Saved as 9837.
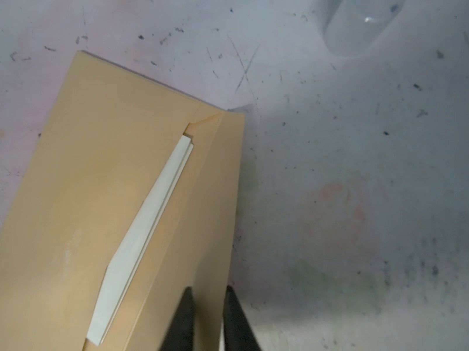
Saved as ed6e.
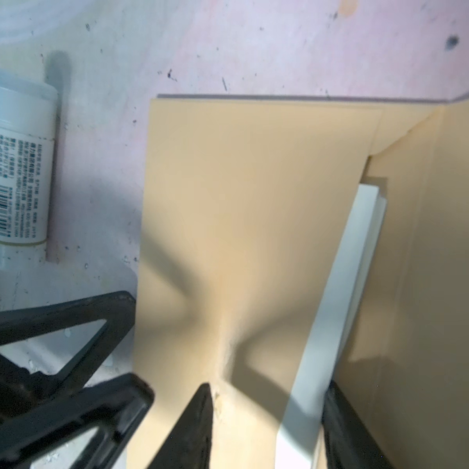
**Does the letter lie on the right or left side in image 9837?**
left

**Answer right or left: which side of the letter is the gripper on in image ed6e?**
left

